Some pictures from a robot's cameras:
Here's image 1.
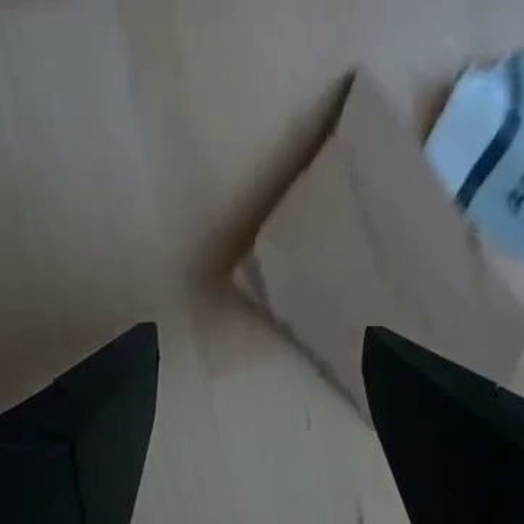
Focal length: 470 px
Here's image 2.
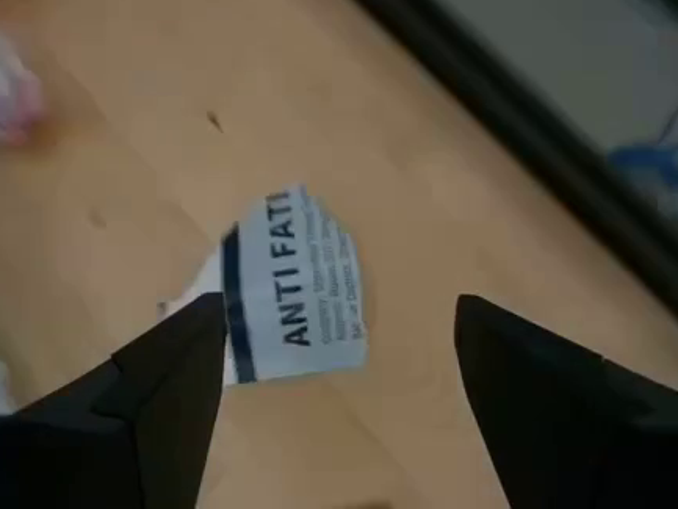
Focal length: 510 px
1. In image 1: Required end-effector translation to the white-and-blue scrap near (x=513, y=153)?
I'd say 11.2 cm to the right, 3.1 cm up and 9.8 cm forward.
